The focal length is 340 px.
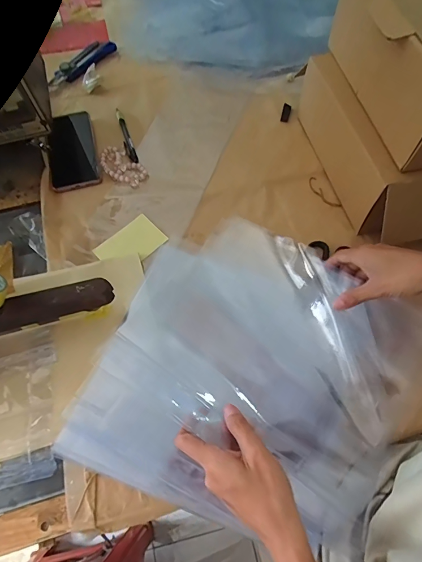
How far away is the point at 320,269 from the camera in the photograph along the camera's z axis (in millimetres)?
428

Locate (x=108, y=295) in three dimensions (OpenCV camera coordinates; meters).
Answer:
(-0.121, 0.017, 0.408)

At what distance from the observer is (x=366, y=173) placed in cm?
43.1

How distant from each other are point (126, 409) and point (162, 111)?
479 mm

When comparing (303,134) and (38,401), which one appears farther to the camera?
(303,134)

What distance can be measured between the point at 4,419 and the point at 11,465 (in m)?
0.05

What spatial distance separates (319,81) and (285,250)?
0.26m

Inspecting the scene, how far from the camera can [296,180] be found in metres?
0.53

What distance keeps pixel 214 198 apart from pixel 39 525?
453 millimetres

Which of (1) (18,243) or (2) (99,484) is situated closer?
(2) (99,484)

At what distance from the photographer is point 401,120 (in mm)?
384

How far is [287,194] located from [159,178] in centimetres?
20.1

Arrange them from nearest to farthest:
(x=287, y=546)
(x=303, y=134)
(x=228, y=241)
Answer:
(x=287, y=546) → (x=228, y=241) → (x=303, y=134)

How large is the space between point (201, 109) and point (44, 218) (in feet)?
1.05

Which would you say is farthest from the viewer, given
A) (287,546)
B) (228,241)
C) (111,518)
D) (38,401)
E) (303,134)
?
(303,134)

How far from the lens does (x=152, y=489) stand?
13.64 inches

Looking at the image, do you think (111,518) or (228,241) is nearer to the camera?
(111,518)

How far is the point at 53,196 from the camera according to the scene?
521 millimetres

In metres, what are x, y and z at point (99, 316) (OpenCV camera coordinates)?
(-0.142, 0.045, 0.440)

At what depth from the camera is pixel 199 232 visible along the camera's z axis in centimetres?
50.1

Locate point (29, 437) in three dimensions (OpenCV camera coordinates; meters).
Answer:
(-0.198, 0.171, 0.375)

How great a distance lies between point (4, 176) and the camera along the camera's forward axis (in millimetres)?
549

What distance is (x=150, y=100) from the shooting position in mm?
604
